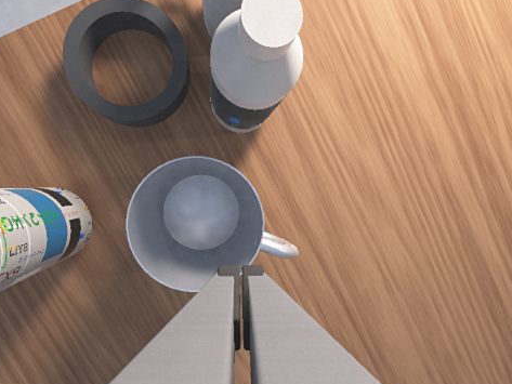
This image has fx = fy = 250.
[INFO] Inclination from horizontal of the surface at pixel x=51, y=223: 90 degrees
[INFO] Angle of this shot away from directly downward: 10 degrees
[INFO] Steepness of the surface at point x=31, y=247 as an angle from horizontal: 90 degrees
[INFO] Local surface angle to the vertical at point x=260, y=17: 90 degrees
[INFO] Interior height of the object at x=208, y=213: 78 mm
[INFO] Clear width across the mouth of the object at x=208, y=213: 88 mm
